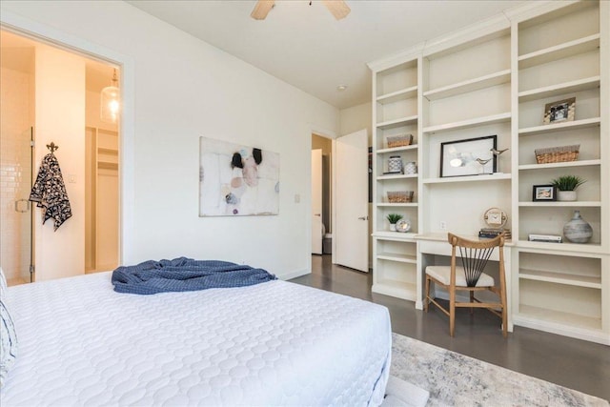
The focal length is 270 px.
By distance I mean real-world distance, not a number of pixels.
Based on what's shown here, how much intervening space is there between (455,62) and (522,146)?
1202 mm

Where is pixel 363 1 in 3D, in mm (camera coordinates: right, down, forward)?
(510, -1758, 2344)

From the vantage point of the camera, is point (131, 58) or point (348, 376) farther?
point (131, 58)

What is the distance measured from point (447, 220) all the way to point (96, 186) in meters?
5.16

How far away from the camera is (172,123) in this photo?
2.64 m

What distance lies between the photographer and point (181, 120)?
2.70m

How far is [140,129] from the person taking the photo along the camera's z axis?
7.88 ft

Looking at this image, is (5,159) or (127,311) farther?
(5,159)

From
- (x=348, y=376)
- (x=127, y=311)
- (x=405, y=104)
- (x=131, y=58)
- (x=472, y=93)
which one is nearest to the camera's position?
(x=348, y=376)

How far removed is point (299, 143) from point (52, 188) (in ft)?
9.99

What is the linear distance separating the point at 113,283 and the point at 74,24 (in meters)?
2.06

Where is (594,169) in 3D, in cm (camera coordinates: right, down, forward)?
(253, -30, 236)

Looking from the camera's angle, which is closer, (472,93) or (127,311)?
(127,311)

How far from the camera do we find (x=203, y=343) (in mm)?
867

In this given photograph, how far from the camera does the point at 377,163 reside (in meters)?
3.55

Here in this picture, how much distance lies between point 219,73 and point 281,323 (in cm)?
294

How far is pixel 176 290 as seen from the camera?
1.40m

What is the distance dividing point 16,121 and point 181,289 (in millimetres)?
4129

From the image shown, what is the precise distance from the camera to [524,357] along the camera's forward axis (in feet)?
6.30

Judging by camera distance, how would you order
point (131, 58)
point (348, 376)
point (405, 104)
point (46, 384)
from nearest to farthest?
point (46, 384) < point (348, 376) < point (131, 58) < point (405, 104)

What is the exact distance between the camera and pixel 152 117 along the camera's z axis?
2492mm

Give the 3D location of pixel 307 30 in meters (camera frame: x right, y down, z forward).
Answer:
(0.02, -1.76, 2.74)

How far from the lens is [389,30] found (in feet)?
9.04
